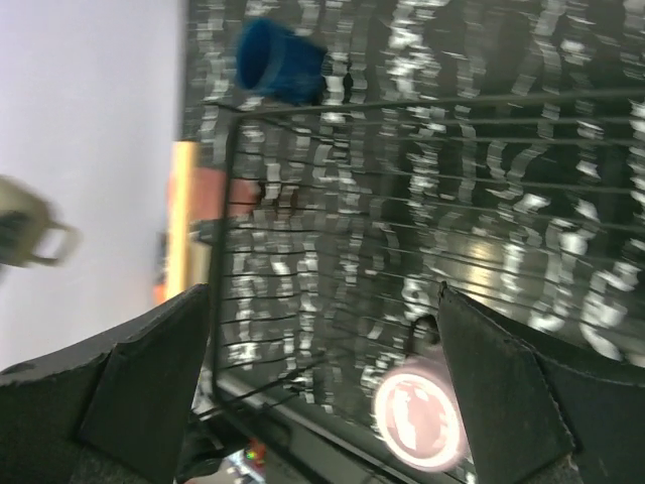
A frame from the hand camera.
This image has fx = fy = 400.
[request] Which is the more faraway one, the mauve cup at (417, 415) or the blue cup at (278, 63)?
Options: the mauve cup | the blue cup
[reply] the blue cup
